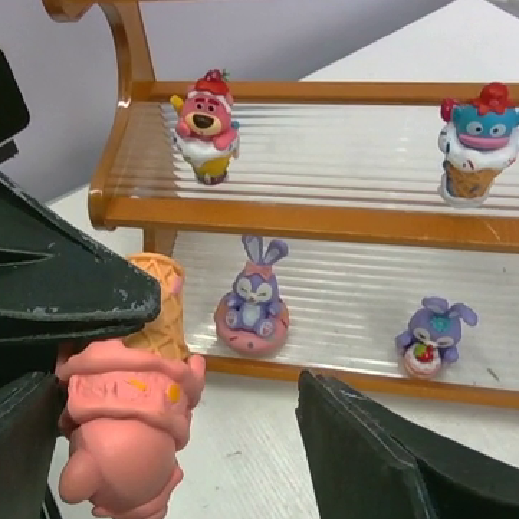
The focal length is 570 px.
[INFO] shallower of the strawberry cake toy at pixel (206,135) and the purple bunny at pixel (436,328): strawberry cake toy
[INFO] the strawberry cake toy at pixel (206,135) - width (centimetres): 4.1
